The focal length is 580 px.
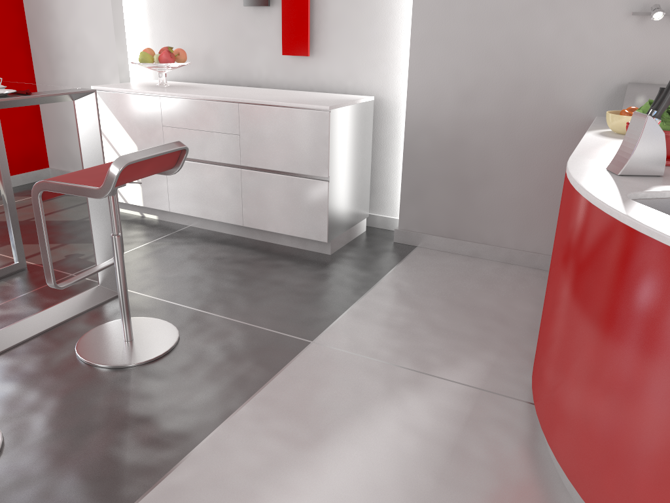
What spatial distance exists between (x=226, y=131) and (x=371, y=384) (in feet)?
6.39

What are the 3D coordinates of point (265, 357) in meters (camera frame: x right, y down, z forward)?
(-0.29, 0.44, 2.39)

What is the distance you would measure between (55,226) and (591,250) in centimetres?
348

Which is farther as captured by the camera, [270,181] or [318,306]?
[270,181]

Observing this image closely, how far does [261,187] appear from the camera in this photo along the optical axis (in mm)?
3513

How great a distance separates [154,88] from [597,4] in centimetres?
268

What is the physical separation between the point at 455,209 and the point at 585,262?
1963 mm

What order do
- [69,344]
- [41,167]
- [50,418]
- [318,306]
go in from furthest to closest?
[41,167] > [318,306] > [69,344] > [50,418]

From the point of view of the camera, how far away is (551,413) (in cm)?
177

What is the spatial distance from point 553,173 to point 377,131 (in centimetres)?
116

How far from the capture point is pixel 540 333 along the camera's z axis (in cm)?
200

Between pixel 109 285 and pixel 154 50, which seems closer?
pixel 109 285

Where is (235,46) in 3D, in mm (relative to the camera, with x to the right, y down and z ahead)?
(-697, -1437, 4077)

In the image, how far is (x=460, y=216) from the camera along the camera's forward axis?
3.49 metres

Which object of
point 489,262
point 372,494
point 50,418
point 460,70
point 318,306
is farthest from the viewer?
point 489,262

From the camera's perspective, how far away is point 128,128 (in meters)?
3.85

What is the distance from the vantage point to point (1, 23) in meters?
4.46

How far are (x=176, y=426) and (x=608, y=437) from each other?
1.34m

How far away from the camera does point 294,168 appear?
337cm

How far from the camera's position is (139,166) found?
209cm

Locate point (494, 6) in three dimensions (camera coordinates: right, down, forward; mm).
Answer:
(840, -1284, 3048)

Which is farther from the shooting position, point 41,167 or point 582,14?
point 41,167

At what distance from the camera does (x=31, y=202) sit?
438 centimetres
